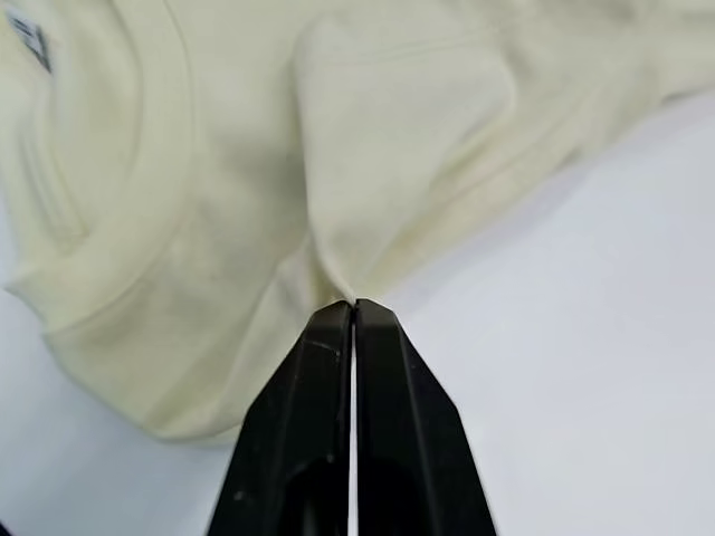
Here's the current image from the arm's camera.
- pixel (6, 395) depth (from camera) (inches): 4.5
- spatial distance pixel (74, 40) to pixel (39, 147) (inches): 1.6
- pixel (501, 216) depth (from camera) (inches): 4.9
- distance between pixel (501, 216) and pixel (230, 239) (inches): 3.8
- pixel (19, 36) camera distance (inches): 4.6
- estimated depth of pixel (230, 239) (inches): 4.5
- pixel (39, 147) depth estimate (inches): 4.4
